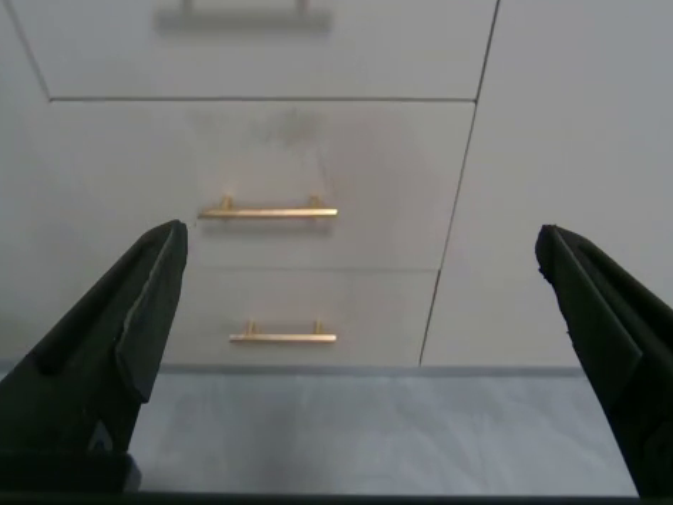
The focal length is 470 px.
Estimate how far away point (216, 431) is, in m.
0.812
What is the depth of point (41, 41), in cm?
42.5
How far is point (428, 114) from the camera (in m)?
0.479
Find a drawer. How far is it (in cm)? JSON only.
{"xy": [347, 44], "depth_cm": 43.0}
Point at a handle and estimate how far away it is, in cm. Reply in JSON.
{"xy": [319, 336], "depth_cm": 72.3}
